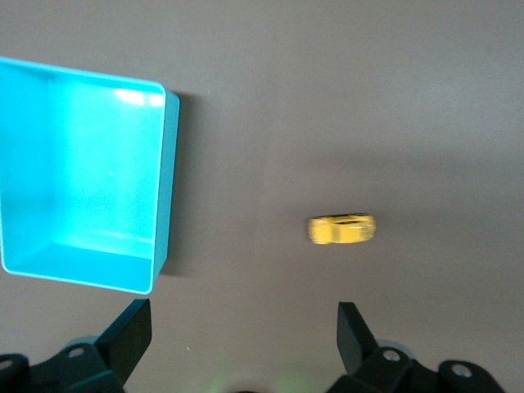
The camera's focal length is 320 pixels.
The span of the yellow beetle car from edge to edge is 4.9 cm.
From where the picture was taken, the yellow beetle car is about 53.6 cm away.
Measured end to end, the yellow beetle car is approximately 11.4 cm.
